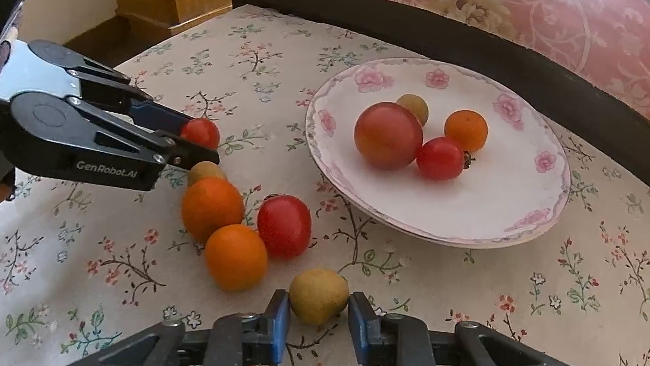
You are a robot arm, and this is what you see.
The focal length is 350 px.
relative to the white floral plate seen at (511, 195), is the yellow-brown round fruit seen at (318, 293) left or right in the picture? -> Left
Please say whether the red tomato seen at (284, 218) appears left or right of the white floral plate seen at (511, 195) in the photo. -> Left
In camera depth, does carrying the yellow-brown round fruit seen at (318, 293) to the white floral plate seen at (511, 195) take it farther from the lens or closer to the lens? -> Farther
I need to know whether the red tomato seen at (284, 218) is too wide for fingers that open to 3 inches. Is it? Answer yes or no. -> No
